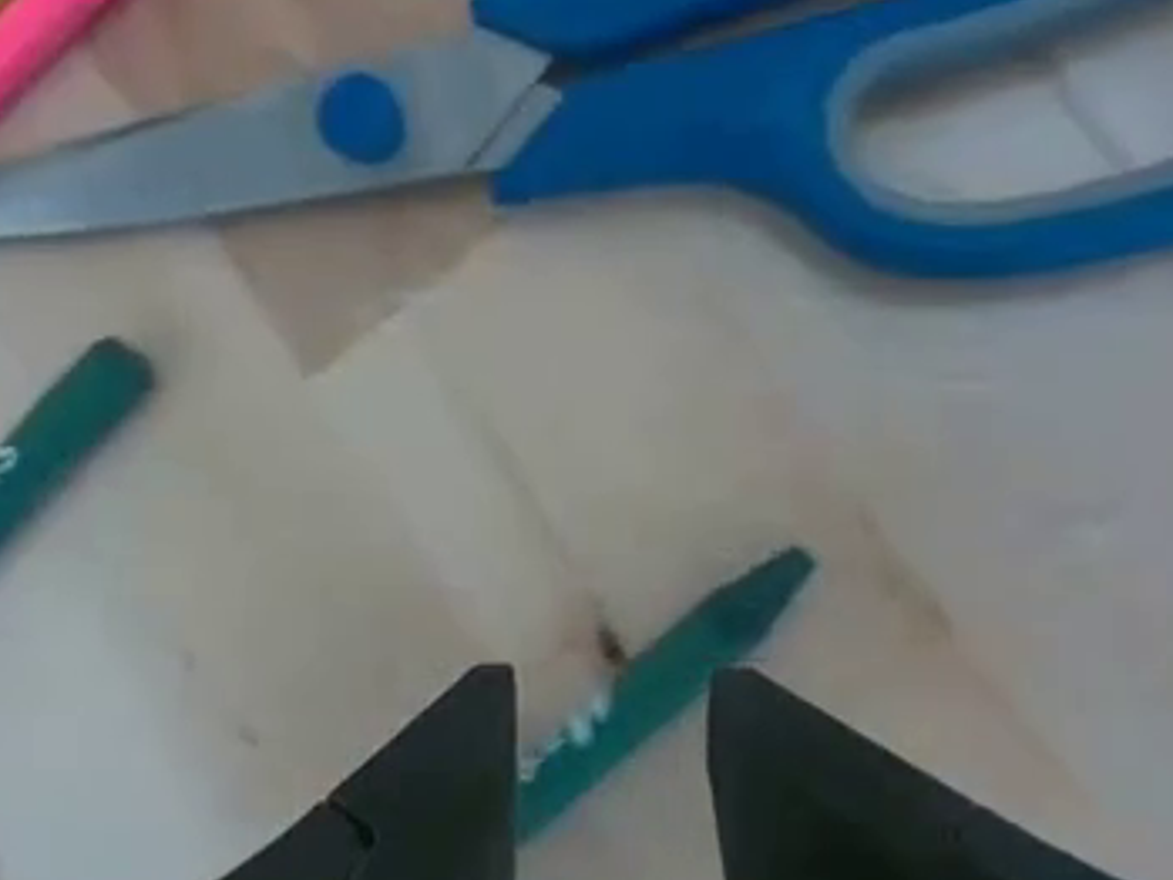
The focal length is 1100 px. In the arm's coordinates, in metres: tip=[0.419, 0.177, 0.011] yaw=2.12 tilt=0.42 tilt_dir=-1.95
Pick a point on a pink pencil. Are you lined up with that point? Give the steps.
Pink pencil: at (31, 38)
Where the gripper would land: (639, 677)
Gap right in the picture ≈ -0.080 m
Gap up in the picture ≈ 0.080 m
Picture right, in the arm's axes = (cos(yaw), sin(yaw)) = (cos(2.12), sin(2.12)) = (-0.522, 0.853)
Picture up, in the arm's axes = (-sin(yaw), cos(yaw)) = (-0.853, -0.522)
Move = gap right * picture right + gap up * picture up = -0.080 * (-0.522, 0.853) + 0.080 * (-0.853, -0.522) = (-0.026, -0.110) m
Target = tip + move = (0.419, 0.177) + (-0.026, -0.110) = (0.393, 0.067) m
Distance to move = sqrt((-0.026)^2 + (-0.110)^2) = 0.113 m
Lined up (within 0.02 m)? 0.113 >= 0.02, so no
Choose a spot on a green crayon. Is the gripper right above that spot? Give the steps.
Green crayon: at (660, 690)
Where the gripper would land: (639, 677)
Gap right in the picture ≈ 0.003 m
Gap up in the picture ≈ -0.002 m
Picture right, in the arm's axes = (cos(yaw), sin(yaw)) = (cos(2.12), sin(2.12)) = (-0.522, 0.853)
Picture up, in the arm's axes = (-sin(yaw), cos(yaw)) = (-0.853, -0.522)
Move = gap right * picture right + gap up * picture up = 0.003 * (-0.522, 0.853) + (-0.002) * (-0.853, -0.522) = (0.000, 0.004) m
Target = tip + move = (0.419, 0.177) + (0.000, 0.004) = (0.419, 0.181) m
Distance to move = sqrt(0.000^2 + 0.004^2) = 0.004 m
Lined up (within 0.02 m)? 0.004 < 0.02, so yes
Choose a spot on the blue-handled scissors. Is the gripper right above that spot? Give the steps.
Blue-handled scissors: at (912, 62)
Where the gripper would land: (639, 677)
Gap right in the picture ≈ 0.029 m
Gap up in the picture ≈ 0.066 m
Picture right, in the arm's axes = (cos(yaw), sin(yaw)) = (cos(2.12), sin(2.12)) = (-0.522, 0.853)
Picture up, in the arm's axes = (-sin(yaw), cos(yaw)) = (-0.853, -0.522)
Move = gap right * picture right + gap up * picture up = 0.029 * (-0.522, 0.853) + 0.066 * (-0.853, -0.522) = (-0.071, -0.010) m
Target = tip + move = (0.419, 0.177) + (-0.071, -0.010) = (0.348, 0.167) m
Distance to move = sqrt((-0.071)^2 + (-0.010)^2) = 0.072 m
Lined up (within 0.02 m)? 0.072 >= 0.02, so no
